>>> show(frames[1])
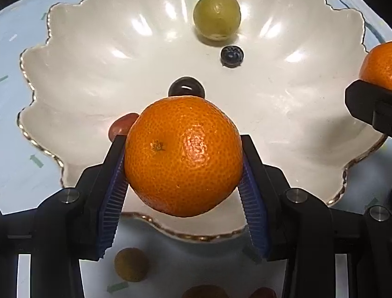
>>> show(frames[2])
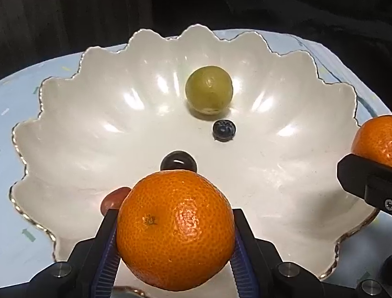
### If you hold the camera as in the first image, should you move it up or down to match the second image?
up

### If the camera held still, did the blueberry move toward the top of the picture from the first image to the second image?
no

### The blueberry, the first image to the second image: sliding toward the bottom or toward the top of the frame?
toward the bottom

